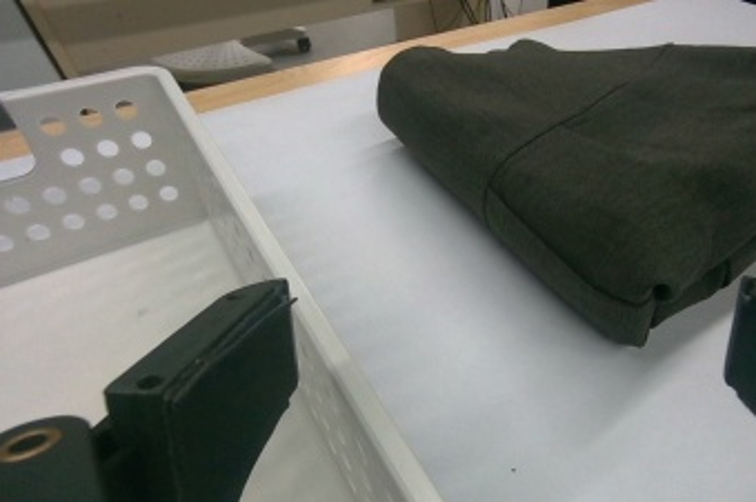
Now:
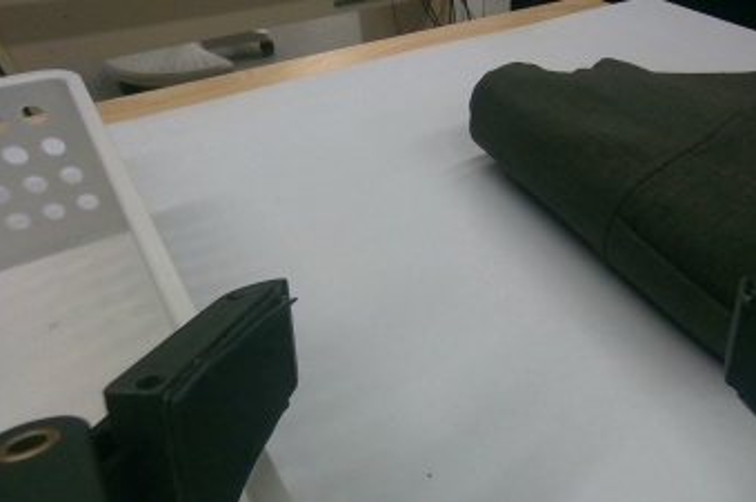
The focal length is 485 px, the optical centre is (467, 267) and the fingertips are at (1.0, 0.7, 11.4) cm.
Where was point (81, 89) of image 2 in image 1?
[173, 85]
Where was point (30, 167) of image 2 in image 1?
[119, 160]
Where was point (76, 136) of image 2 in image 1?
[162, 130]
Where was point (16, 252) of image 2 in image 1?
[105, 240]
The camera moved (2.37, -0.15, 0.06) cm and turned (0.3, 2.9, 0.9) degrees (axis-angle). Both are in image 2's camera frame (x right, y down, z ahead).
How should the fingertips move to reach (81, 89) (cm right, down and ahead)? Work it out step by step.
Match in image 1: (173, 85)
Lens distortion: small
Corrected for the turn = (173, 85) rotated by (-0.3, -2.9, -0.9) degrees = (136, 87)
Disparity in x = 136 - 81 = 55 px
Pixels from centre = 136 - 467 = -331 px
Depth = (focal length · move right - pixels from centre · move ahead) / disparity = (485 · 2.37 - (-331) · 0.06) / 55 = (1149.45 - (-19.86)) / 55 = 1169.31 / 55 = 21.3 cm
Right of the camera ≈ -17.2 cm
Down from the camera ≈ -7.9 cm
From the fingertips = (right, down, depth) - fingertips = (-17.2, -7.9, 21.3) - (1.0, 0.7, 11.4) = (-18.2, -8.6, 9.9) cm
Between the fingers? no
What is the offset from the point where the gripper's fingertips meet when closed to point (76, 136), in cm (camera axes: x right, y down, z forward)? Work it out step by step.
Match in image 1: (162, 130)
Lens distortion: small
Corrected for the turn = (162, 130) rotated by (-0.3, -2.9, -0.9) degrees = (125, 133)
Disparity in x = 125 - 76 = 49 px
Pixels from centre = 125 - 467 = -342 px
Depth = (focal length · move right - pixels from centre · move ahead) / disparity = (485 · 2.37 - (-342) · 0.06) / 49 = (1149.45 - (-20.52)) / 49 = 1169.97 / 49 = 23.9 cm
Right of the camera ≈ -19.5 cm
Down from the camera ≈ -6.5 cm
From the fingertips = (right, down, depth) - fingertips = (-19.5, -6.5, 23.9) - (1.0, 0.7, 11.4) = (-20.5, -7.2, 12.5) cm
Between the fingers? no
